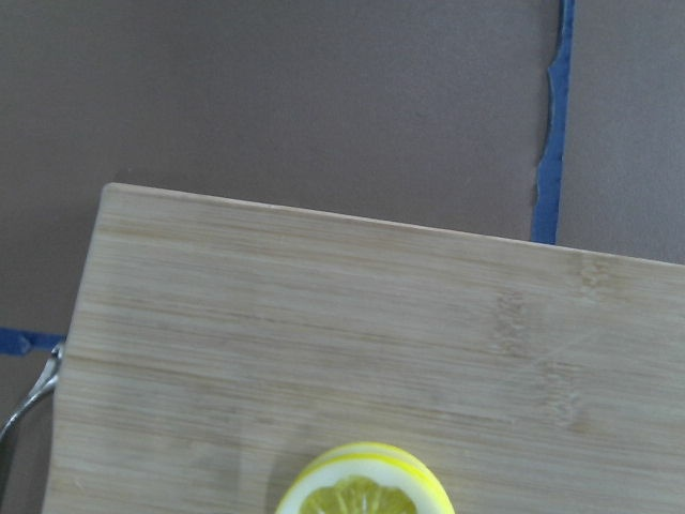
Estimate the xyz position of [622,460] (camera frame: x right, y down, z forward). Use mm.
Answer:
(100, 74, 177)

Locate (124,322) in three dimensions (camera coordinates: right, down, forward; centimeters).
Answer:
(-8.2, 2.5, 18.4)

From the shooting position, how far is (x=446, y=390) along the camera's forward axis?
181 millimetres

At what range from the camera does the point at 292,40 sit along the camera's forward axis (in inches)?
8.41

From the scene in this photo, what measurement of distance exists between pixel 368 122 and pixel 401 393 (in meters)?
0.110

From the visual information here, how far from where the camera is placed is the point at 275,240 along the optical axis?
0.188m

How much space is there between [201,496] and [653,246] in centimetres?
19.9

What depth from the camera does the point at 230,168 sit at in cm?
20.5

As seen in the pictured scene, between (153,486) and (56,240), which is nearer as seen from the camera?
(153,486)

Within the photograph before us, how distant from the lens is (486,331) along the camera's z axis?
184mm

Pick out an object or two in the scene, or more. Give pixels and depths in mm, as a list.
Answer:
- wooden board (321, 322): 184 mm
- lemon (364, 494): 160 mm

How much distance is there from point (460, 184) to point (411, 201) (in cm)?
2.2

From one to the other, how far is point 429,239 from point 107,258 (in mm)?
122

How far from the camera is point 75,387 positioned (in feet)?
0.593

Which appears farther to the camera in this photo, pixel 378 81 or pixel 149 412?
pixel 378 81

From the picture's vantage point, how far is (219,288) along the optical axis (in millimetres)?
186

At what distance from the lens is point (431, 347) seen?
18.3 cm
